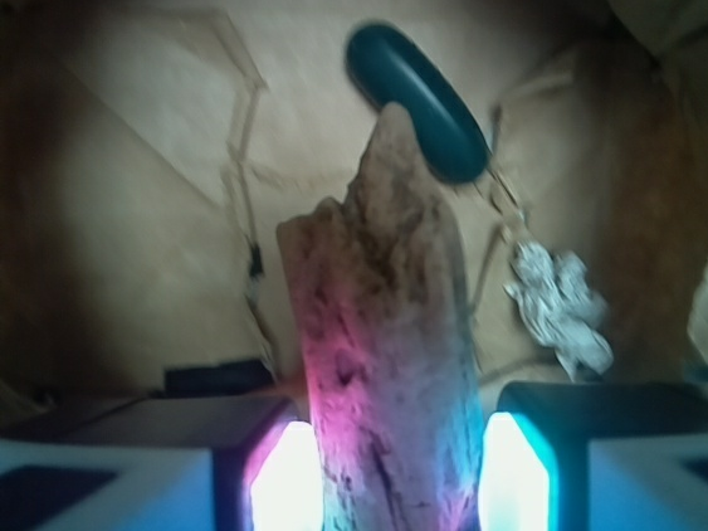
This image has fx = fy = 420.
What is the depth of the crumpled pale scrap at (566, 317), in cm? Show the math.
Physical size ≈ 6.2 cm
Edge pixels: (525, 242), (598, 374)
Apparent size = √((598 − 525)² + (374 − 242)²) = 151 px
Depth = focal length × physical size / apparent size = 420 × 6.2 / 151 = 17.2 cm
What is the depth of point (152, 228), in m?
0.163
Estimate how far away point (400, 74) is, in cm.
14.8
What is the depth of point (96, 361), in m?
0.172
